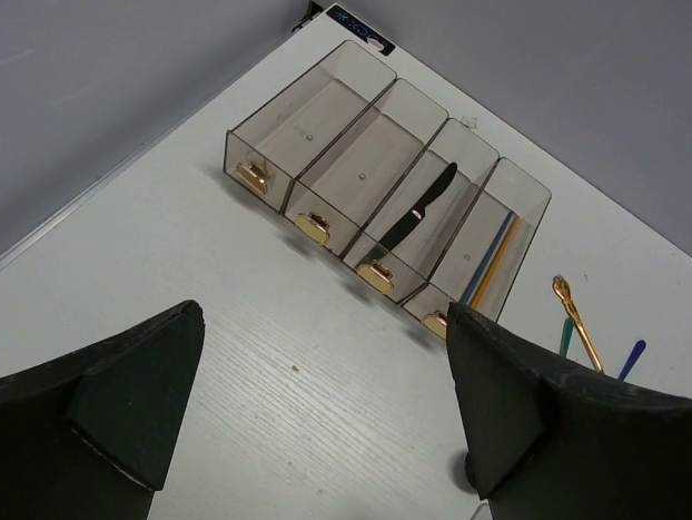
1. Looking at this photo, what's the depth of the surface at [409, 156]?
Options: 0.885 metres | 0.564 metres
0.564 metres
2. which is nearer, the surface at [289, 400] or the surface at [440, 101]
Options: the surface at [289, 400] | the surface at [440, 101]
the surface at [289, 400]
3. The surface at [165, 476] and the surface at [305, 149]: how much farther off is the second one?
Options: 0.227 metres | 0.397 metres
0.397 metres
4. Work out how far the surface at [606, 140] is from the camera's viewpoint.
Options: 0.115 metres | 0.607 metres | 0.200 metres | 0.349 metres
0.607 metres
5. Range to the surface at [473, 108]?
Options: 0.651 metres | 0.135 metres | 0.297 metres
0.651 metres
